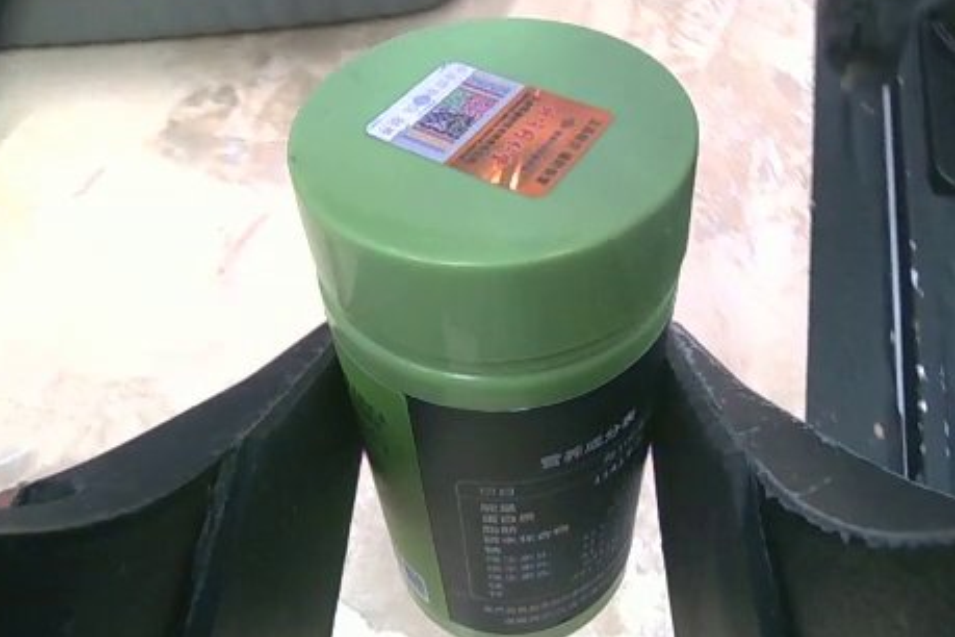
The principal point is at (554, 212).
where is the green pill bottle relative to the camera? answer as x, y, z in cm, using x right, y down, z forward. (-0.7, -0.5, 9.3)
